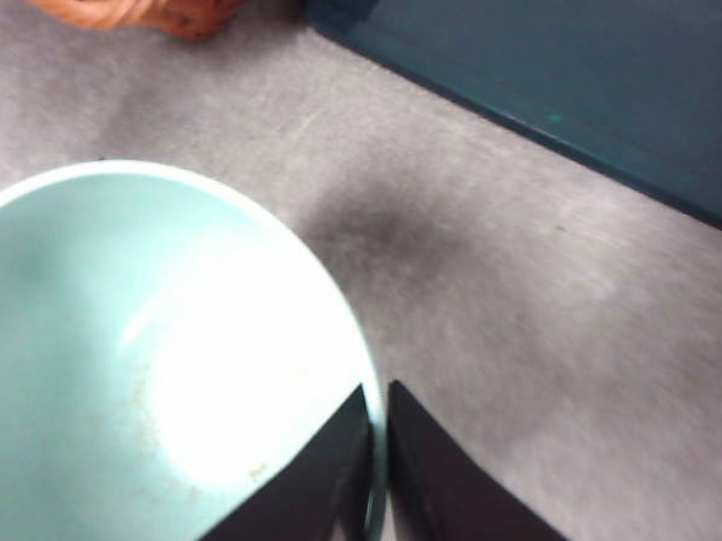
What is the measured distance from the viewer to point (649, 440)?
17.7 centimetres

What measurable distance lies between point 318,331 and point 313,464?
0.068m

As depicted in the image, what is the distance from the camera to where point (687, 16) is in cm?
19.9

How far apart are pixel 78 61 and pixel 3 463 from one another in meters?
0.195

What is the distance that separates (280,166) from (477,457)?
0.135 m

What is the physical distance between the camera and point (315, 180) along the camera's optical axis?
0.223 meters

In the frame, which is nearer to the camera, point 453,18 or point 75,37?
point 453,18

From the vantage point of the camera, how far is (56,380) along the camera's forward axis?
15.7 centimetres

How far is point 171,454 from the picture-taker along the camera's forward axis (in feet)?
0.550

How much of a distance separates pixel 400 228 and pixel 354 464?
131mm

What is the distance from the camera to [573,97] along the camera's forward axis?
202mm

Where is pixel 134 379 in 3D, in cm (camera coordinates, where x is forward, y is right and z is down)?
(16.9, -6.8, 3.3)

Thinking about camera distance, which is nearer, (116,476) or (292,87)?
(116,476)

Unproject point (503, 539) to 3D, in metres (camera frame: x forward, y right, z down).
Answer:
(0.067, 0.017, 0.033)

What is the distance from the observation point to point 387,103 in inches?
8.78

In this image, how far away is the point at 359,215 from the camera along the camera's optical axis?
0.707 feet

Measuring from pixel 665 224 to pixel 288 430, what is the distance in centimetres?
14.4

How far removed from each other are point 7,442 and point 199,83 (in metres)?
0.163

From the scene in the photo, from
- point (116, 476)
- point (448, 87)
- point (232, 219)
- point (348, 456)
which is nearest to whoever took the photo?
point (348, 456)

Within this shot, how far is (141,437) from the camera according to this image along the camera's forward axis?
0.551 ft

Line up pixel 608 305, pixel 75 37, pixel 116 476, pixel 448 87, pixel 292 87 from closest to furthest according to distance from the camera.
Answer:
pixel 116 476, pixel 608 305, pixel 448 87, pixel 292 87, pixel 75 37

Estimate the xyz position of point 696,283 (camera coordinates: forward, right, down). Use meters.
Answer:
(0.183, 0.113, 0.005)

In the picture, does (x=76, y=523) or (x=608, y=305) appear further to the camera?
(x=608, y=305)
